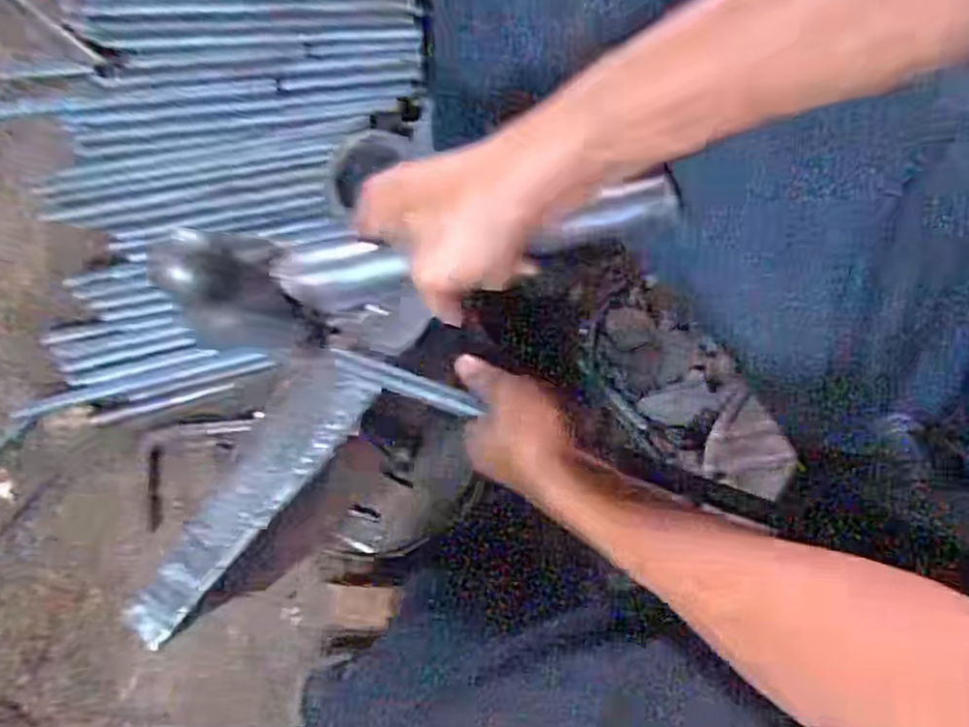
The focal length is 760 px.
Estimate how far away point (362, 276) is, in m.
0.364
